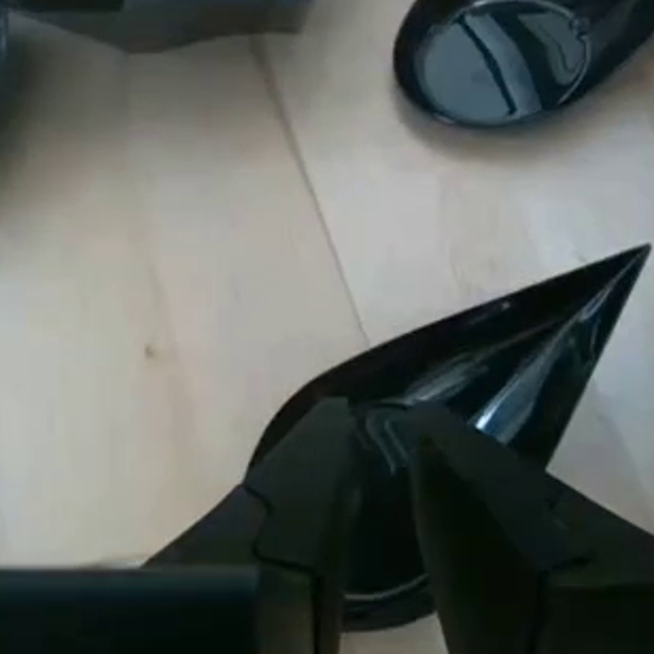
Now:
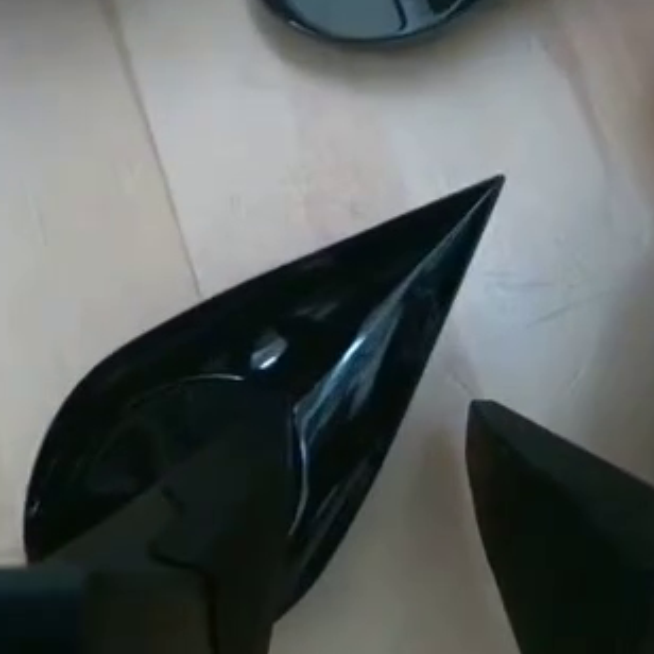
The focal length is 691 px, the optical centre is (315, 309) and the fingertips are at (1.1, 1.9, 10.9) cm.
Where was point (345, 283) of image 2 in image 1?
[504, 331]
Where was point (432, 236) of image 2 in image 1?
[583, 294]
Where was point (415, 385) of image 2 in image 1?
[569, 415]
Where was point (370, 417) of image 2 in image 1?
[519, 437]
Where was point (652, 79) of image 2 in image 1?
out of view
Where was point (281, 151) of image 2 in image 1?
[427, 220]
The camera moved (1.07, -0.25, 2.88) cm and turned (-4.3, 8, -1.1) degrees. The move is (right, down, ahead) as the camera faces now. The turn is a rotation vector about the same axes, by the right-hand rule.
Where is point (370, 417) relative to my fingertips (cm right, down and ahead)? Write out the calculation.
Same point in image 1: (519, 437)
Lens distortion: small
Corrected for the turn = (519, 437) rotated by (4.3, -8, 1.1) degrees = (414, 384)
Disparity in x = 414 − 370 = 44 px
Pixels from centre = 414 − 315 = 99 px
Depth = (focal length × move right − pixels from centre × move ahead) / disparity = (691 × 1.07 − 99 × 2.88) / 44 = (739.37 − 285.12) / 44 = 454.25 / 44 = 10.3 cm
Right of the camera = (x − centre x) × depth / focal length = (370 − 315) × 10.3 / 691 = 0.8 cm
Down from the camera = (y − centre y) × depth / focal length = (417 − 309) × 10.3 / 691 = 1.6 cm
Offset = (right, down, depth) − fingertips = (0.8, 1.6, 10.3) − (1.1, 1.9, 10.9) = (-0.3, -0.3, -0.6) cm
Is that point where the fingertips would close? yes
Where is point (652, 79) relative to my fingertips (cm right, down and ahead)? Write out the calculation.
Same point in image 1: out of view, so can't triangulate
Estimated depth ≈ 13.5 cm
Right of the camera = (x − centre x) × depth / focal length = (652 − 315) × 13.5 / 691 = 6.6 cm
Down from the camera = (y − centre y) × depth / focal length = (79 − 309) × 13.5 / 691 = -4.5 cm
Offset = (right, down, depth) − fingertips = (6.6, -4.5, 13.5) − (1.1, 1.9, 10.9) = (5.5, -6.4, 2.6) cm
Is that point where the fingertips would close? no
